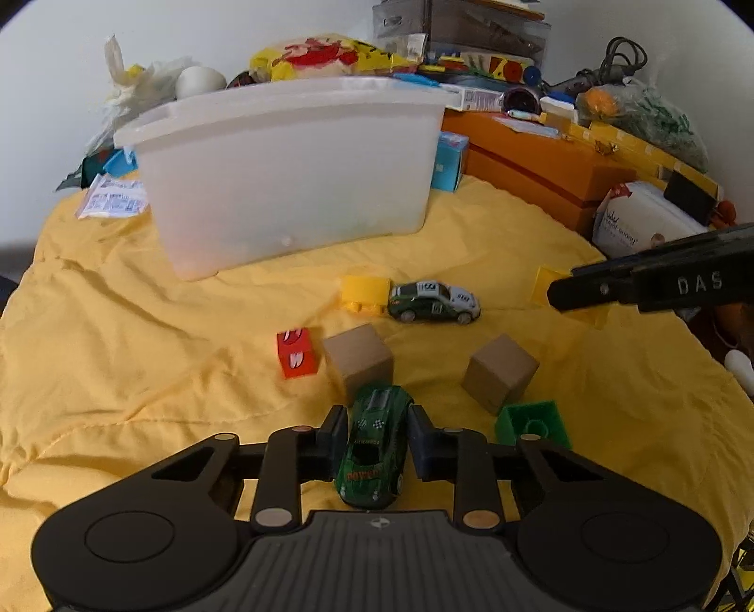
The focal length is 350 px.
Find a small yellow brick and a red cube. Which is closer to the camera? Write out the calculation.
Small yellow brick: at (364, 292), depth ≈ 23.9 cm
Red cube: at (297, 358), depth ≈ 19.6 cm
Compare the depths: 19.6 < 23.9
Answer: red cube
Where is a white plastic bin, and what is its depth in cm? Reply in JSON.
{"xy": [292, 174], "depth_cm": 24.1}
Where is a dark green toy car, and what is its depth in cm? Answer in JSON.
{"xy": [375, 447], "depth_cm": 13.7}
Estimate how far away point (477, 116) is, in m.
0.42
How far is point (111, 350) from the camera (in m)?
0.20
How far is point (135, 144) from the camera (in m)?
0.17
